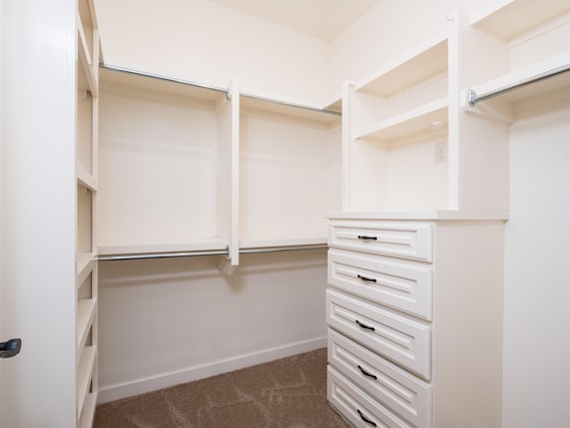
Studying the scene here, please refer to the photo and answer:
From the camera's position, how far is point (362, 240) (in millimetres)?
1434

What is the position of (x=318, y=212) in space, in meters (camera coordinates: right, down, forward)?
(0.29, -0.01, 2.46)

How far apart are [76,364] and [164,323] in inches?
44.1

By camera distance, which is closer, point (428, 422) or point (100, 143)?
point (428, 422)

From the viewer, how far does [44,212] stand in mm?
781

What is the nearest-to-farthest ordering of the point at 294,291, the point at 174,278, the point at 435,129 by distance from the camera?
the point at 435,129, the point at 174,278, the point at 294,291

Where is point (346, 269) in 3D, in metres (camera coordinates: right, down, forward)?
(0.33, 0.30, 1.54)

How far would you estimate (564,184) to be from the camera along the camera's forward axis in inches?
45.4

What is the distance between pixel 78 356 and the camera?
0.89 m

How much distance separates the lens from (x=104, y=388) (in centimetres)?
172

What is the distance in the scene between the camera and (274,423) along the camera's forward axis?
155cm

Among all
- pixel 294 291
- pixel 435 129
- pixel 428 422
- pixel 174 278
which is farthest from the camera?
pixel 294 291

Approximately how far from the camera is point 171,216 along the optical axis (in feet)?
6.33

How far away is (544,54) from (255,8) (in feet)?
6.02

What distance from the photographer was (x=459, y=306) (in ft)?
3.80

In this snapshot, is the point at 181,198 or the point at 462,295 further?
the point at 181,198

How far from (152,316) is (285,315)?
98 cm

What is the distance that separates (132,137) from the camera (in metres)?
1.82

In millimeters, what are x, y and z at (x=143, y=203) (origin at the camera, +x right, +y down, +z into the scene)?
(-921, -65, 1850)

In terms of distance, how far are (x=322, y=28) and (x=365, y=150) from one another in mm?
1280

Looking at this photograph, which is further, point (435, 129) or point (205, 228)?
point (205, 228)

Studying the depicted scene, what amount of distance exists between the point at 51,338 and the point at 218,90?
59.3 inches

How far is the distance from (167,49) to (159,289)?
1.61 meters
